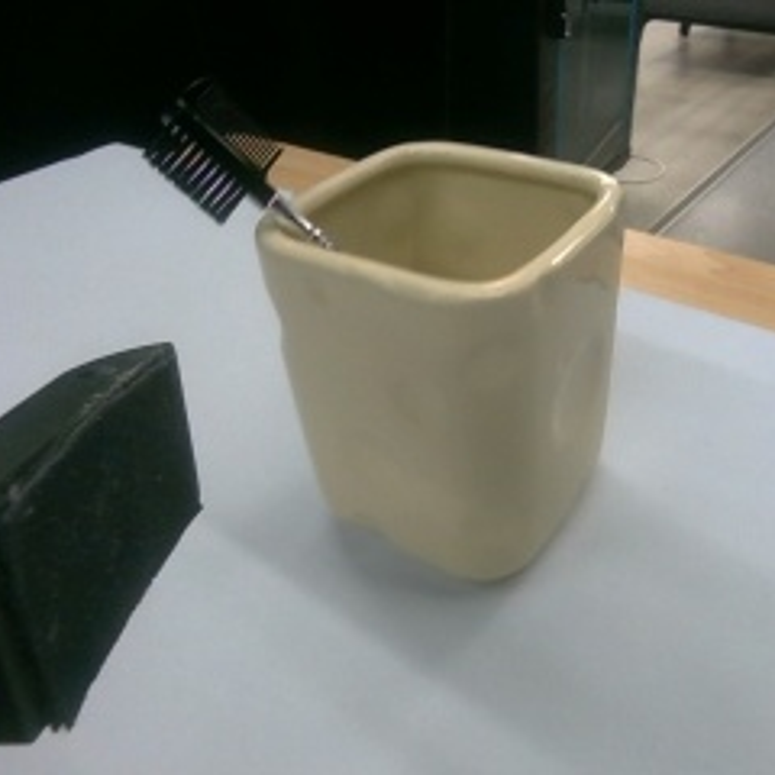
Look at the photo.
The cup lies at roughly 6.4 inches from the camera.
